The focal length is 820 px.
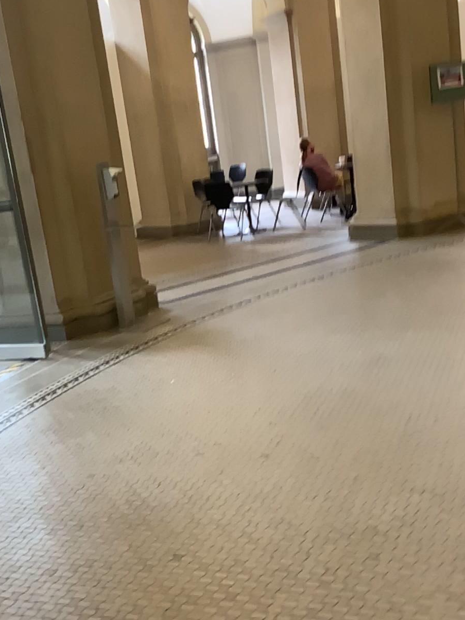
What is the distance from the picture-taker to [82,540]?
3071mm

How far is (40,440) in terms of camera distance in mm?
4215

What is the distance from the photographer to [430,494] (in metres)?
3.10

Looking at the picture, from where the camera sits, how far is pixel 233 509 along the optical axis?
125 inches

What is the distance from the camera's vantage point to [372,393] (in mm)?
4265

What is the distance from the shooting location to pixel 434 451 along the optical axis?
3.48 metres

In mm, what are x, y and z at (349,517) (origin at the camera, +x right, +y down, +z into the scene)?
(427, 759, 3005)

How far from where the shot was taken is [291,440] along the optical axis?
12.5 ft

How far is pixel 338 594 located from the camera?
252cm

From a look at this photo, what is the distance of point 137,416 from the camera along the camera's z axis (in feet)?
14.3
